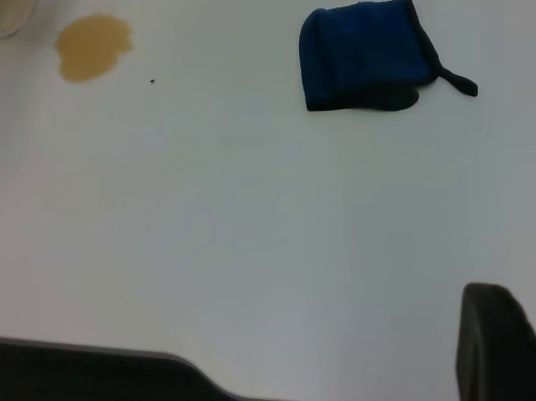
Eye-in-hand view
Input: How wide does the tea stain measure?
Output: 2.7 inches
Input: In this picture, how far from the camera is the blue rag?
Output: 23.6 inches
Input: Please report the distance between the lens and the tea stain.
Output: 24.5 inches
